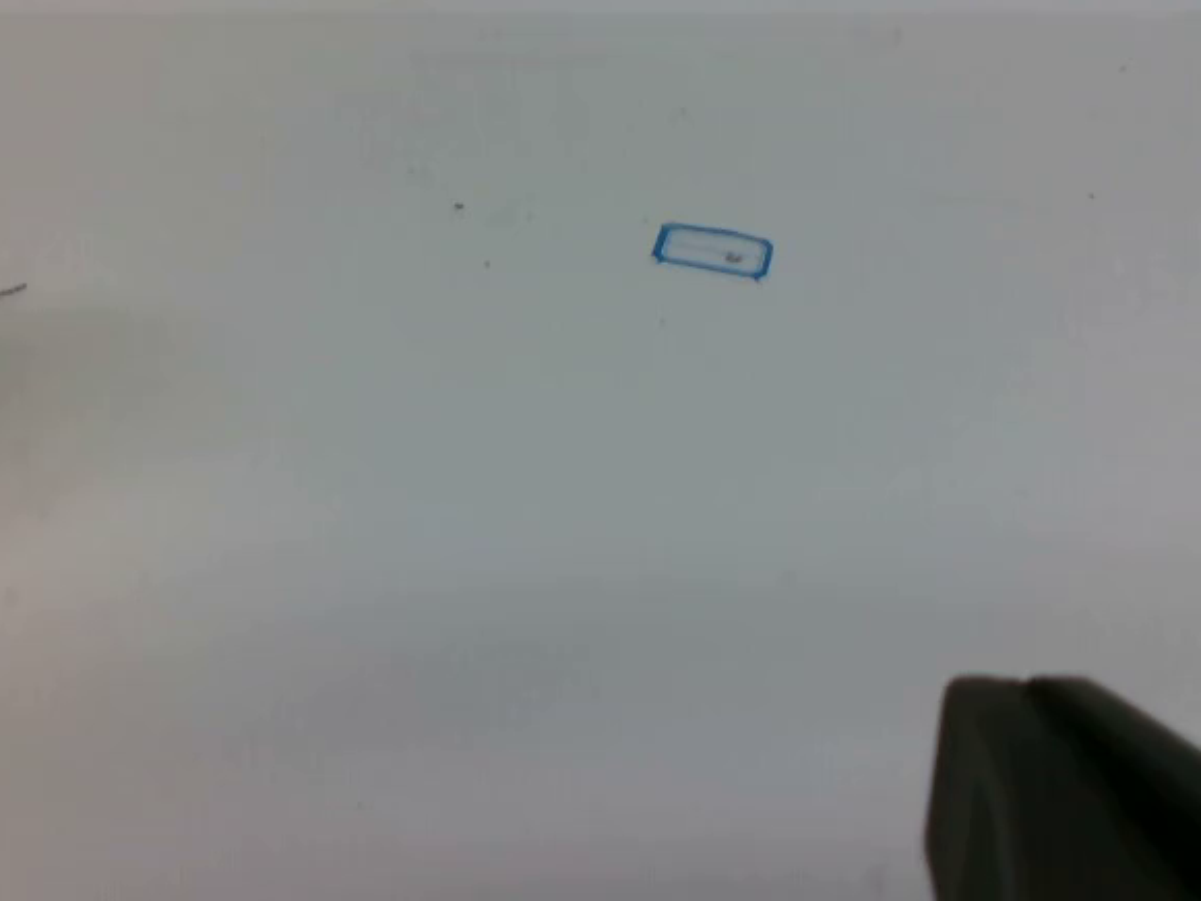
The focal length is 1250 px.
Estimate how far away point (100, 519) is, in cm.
33.5
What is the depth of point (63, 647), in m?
0.304
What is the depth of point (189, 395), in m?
0.372
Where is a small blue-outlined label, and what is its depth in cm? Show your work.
Position in the image: (714, 253)
Endpoints: (656, 239), (770, 260)
Apparent size = sqrt((770 - 656)**2 + (260 - 239)**2) = 116 px
Real size ~ 4.1 cm
Distance from the camera = focal length * real size / apparent size = 1250 * 4.1 / 116 = 44.2 cm
